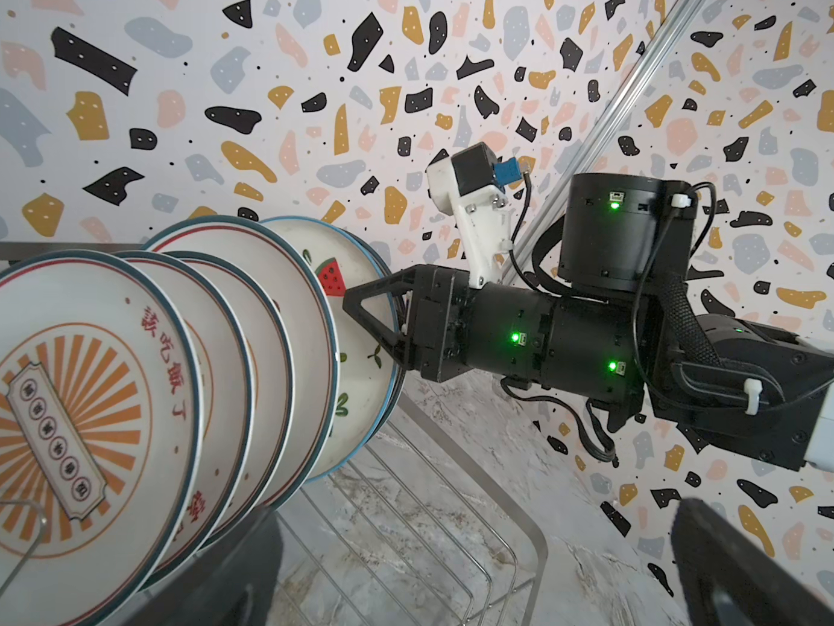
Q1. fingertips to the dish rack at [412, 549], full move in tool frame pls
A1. left 5.9 centimetres, down 29.5 centimetres, forward 19.2 centimetres

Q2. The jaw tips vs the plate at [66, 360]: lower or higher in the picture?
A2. lower

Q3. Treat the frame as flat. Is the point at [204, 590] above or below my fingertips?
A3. below

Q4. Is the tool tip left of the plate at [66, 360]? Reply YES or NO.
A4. NO

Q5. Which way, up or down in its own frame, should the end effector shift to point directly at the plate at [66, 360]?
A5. down

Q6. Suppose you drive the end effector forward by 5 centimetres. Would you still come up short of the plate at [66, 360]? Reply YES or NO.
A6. YES

